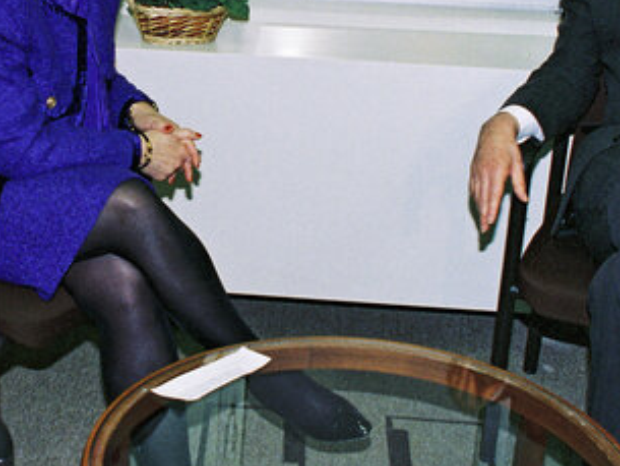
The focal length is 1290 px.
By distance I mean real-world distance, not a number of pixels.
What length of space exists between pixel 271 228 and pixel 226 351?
3.43 feet

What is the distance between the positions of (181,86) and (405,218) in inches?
24.5

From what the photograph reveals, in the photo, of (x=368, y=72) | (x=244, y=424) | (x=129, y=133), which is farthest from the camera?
(x=368, y=72)

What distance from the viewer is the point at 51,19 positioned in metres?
2.44

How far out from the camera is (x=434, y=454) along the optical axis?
202 centimetres

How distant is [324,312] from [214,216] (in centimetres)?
46

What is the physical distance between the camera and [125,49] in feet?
9.71

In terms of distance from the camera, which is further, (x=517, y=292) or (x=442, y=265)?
(x=442, y=265)

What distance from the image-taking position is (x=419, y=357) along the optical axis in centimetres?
219

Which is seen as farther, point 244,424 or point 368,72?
point 368,72

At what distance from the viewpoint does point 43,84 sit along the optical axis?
94.2 inches

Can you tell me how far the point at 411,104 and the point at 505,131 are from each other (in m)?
0.49

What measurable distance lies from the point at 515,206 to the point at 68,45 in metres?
0.93

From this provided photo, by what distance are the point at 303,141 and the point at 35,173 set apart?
0.91 metres

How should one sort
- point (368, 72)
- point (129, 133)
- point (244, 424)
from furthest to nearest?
point (368, 72) → point (129, 133) → point (244, 424)

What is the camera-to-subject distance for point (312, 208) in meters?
3.13

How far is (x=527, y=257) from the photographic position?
8.63 feet

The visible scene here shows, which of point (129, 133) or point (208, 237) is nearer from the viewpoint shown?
point (129, 133)

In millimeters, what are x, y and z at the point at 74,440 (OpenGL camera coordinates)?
(-496, -438, -2711)

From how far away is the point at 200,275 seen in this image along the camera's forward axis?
7.65 ft

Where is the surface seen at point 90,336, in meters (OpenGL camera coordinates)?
(-0.54, -0.26, -3.18)

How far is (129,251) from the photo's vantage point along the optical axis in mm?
2309

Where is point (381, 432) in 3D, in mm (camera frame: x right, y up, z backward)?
(106, -306, -2047)
